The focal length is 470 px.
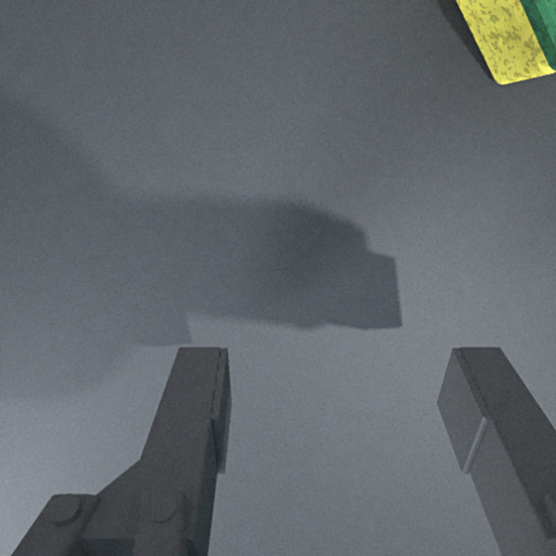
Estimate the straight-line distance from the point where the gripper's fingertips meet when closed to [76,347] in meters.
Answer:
0.071

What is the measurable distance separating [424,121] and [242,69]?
48 mm

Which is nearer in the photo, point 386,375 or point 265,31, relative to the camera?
point 265,31

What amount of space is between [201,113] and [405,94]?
52 millimetres

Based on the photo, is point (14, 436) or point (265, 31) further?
point (14, 436)

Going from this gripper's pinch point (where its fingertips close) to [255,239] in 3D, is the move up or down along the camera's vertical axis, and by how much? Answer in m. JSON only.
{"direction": "up", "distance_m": 0.034}

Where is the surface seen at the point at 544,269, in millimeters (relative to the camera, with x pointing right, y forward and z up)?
(77, 135, 2)

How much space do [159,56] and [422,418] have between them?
125mm

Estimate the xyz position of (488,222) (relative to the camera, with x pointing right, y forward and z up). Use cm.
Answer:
(5.9, 13.0, 1.5)

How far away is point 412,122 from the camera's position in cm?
12.1

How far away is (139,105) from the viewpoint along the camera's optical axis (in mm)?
113

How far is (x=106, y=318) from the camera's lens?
0.127 m

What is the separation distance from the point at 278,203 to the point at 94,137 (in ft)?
0.157

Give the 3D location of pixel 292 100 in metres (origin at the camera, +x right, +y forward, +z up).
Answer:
(0.004, 0.116, 0.044)

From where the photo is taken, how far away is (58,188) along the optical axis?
117 millimetres

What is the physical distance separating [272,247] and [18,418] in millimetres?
86

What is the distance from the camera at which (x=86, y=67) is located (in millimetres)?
110

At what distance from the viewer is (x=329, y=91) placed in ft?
0.383

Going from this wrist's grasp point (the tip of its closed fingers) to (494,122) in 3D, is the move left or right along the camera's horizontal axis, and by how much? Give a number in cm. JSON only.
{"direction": "right", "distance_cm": 4.3}

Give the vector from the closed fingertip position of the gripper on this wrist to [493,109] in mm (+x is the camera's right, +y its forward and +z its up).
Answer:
(42, 10, 67)

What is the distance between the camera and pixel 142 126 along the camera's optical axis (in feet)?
0.376

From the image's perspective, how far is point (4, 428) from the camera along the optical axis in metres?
0.132

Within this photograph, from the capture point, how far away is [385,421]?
0.144 m

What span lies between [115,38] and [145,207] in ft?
0.129
